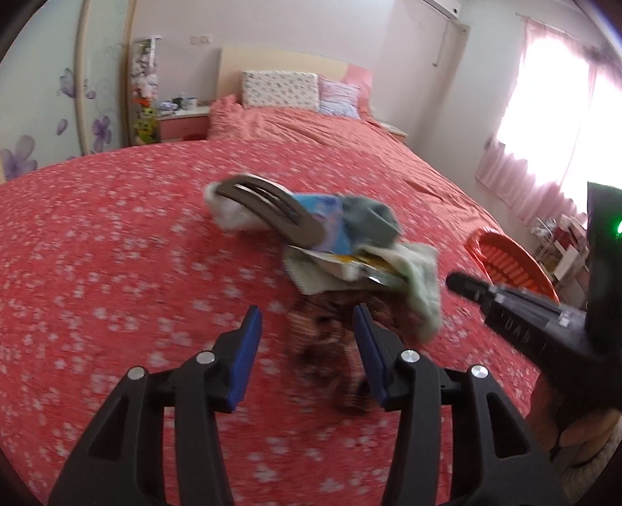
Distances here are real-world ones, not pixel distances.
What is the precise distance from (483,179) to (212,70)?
2847mm

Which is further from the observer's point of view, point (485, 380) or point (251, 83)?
point (251, 83)

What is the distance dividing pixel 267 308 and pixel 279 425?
8.9 centimetres

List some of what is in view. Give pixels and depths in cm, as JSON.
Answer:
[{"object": "brown patterned cloth", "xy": [330, 339], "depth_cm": 14.2}, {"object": "bed", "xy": [113, 240], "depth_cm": 18.6}, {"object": "towel", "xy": [420, 284], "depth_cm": 16.5}]

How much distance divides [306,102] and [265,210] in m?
2.009

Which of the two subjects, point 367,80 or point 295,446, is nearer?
point 295,446

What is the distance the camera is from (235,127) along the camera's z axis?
1.213m

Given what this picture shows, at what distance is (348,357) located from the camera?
13.3 cm

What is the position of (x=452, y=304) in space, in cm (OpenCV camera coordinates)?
(15.0, 5.4, 22.2)

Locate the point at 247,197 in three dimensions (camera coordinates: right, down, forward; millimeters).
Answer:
(-50, -44, 185)

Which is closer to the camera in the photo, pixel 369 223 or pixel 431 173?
pixel 369 223

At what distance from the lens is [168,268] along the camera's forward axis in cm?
18.3

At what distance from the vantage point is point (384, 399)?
63mm

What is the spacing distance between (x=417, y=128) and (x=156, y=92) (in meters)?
2.962

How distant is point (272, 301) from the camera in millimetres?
185

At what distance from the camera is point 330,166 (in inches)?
15.68

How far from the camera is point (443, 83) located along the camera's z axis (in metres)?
2.172

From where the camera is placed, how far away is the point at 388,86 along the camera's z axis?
2.130m
